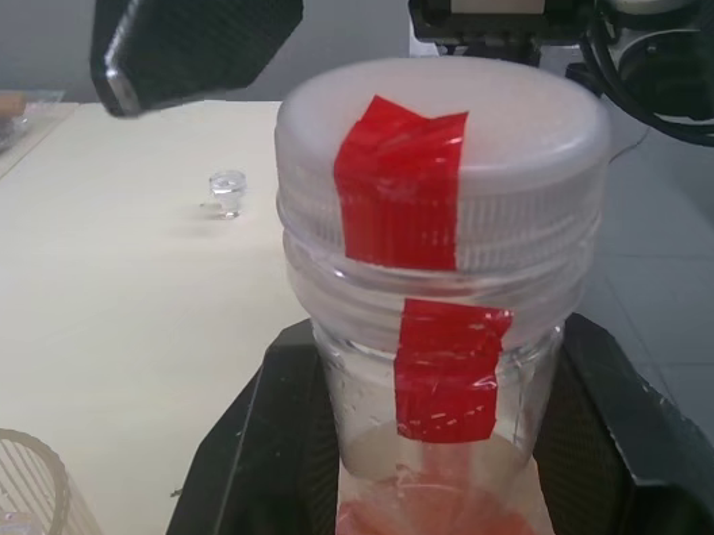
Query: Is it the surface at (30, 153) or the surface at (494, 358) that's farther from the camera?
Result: the surface at (30, 153)
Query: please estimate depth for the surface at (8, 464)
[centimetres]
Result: around 15.5 cm
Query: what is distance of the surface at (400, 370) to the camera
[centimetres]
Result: around 6.2 cm
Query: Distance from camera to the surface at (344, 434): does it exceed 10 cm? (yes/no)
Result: no
